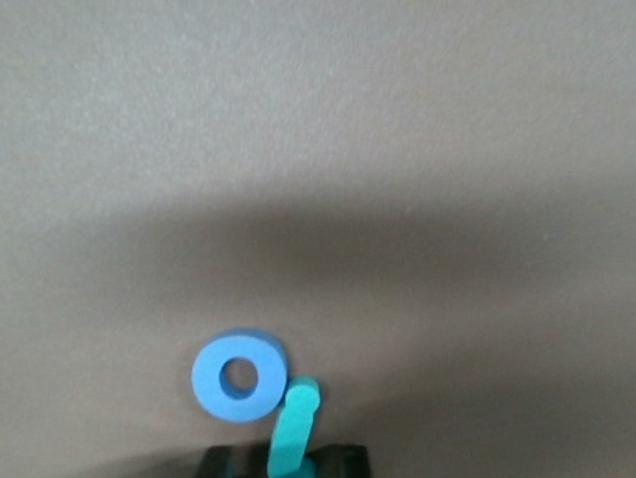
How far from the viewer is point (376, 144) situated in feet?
0.474

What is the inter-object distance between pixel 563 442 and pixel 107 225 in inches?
5.67

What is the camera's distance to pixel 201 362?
141 millimetres

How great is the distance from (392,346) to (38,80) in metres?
0.115

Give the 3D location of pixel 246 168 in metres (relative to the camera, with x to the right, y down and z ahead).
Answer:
(-0.019, -0.018, 0.143)

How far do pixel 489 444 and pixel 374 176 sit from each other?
85 mm

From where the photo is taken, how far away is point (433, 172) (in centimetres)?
14.6

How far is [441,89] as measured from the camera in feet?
0.472

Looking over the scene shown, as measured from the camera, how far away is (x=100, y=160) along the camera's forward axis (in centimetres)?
14.1

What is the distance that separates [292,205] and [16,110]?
0.074 metres

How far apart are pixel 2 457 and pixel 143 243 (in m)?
0.073

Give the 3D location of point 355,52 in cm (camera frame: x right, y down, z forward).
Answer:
(1.0, -4.7, 14.2)

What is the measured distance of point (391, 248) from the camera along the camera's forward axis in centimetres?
14.8

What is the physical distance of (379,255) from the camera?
148mm

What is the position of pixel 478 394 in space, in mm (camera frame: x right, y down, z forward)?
(46, 45, 154)

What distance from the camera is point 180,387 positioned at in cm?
14.9

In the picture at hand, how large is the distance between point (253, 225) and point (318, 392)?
0.048m

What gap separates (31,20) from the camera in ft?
0.448
